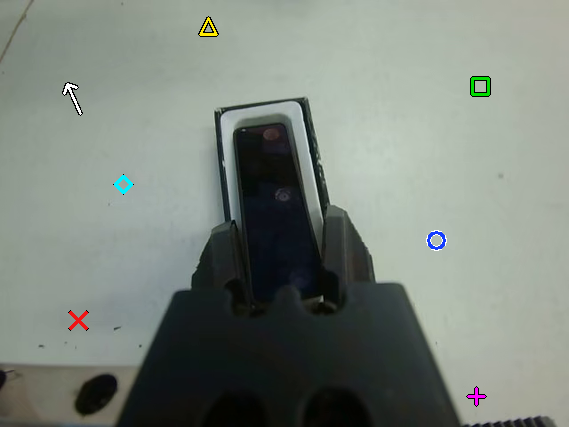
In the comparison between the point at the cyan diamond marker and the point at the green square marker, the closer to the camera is the point at the cyan diamond marker.
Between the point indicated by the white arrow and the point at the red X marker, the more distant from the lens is the point indicated by the white arrow.
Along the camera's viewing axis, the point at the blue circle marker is 14.5 cm out.
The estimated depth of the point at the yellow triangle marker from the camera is 17.5 cm.
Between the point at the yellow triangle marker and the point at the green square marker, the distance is 18.7 cm.
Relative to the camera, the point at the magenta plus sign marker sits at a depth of 12.6 cm.
